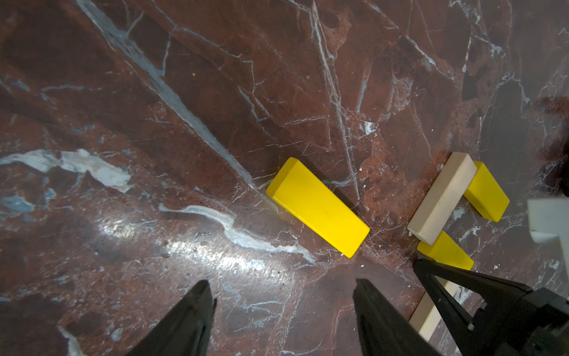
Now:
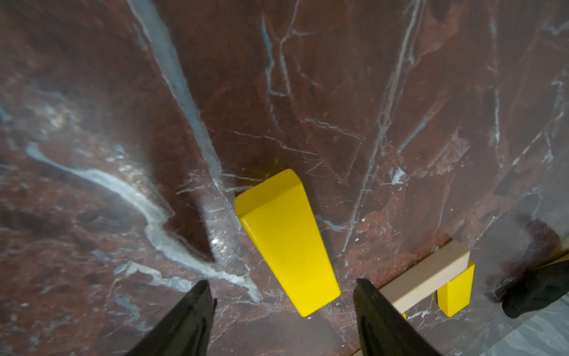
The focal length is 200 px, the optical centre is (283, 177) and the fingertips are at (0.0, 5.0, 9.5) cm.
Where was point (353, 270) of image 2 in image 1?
[376, 212]
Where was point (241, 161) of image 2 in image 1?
[260, 166]
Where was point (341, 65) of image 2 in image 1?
[290, 84]
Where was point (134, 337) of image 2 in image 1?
[243, 315]
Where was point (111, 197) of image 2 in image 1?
[201, 218]
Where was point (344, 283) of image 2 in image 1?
[375, 225]
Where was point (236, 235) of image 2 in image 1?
[277, 215]
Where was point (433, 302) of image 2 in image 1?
[476, 216]
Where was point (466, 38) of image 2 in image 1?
[359, 24]
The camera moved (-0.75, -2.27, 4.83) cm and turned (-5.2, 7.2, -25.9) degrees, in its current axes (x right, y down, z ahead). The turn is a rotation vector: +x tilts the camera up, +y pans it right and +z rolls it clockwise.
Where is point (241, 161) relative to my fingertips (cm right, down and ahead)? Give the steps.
In image 1: (260, 166)
Lens distortion: small
Corrected for the turn = (260, 166) rotated by (5.2, -7.2, 25.9) degrees = (246, 133)
Disparity in y = 133 − 161 = -28 px
Pixels from centre = 133 − 177 = -44 px
Depth = (focal length × move down − pixels from centre × move ahead) / disparity = (200 × (-2.27) − (-44) × 4.83) / (-28) = (-454 − (-212.52)) / (-28) = -241.48 / (-28) = 8.6 cm
Right of the camera = (x − centre x) × depth / focal length = (241 − 283) × 8.6 / 200 = -1.8 cm
Down from the camera = (y − centre y) × depth / focal length = (161 − 177) × 8.6 / 200 = -0.7 cm
From the fingertips = (right, down, depth) − fingertips = (-1.8, -0.7, 8.6) − (0.0, 5.0, 9.5) = (-1.8, -5.7, -0.9) cm
Would the fingertips close on that exact spot? no
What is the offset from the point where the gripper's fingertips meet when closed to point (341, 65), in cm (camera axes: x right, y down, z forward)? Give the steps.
In image 1: (290, 84)
Lens distortion: small, but non-square pixels can throw off triangulation
Depth ≈ 8.2 cm
Right of the camera ≈ 2.4 cm
Down from the camera ≈ -4.3 cm
From the fingertips = (right, down, depth) − fingertips = (2.4, -4.3, 8.2) − (0.0, 5.0, 9.5) = (2.4, -9.3, -1.3) cm
Would the fingertips close on that exact spot? no
